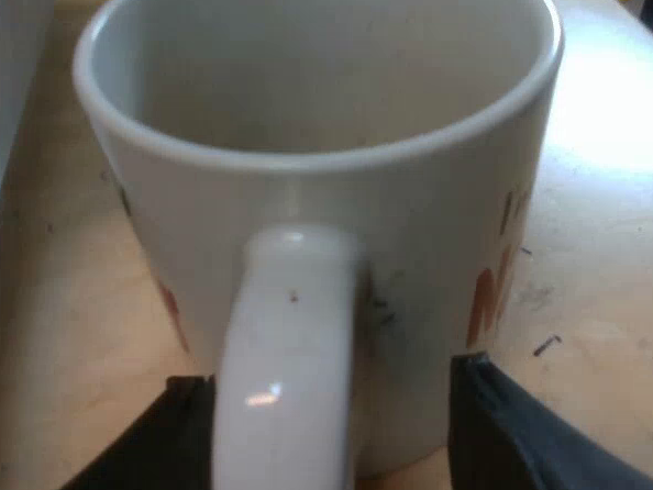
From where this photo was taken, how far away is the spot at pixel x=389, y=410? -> Approx. 13.4cm.
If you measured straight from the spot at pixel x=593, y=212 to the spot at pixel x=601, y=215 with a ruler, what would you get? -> Approx. 0.3cm.
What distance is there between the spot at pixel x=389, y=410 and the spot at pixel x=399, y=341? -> Approx. 2.2cm.
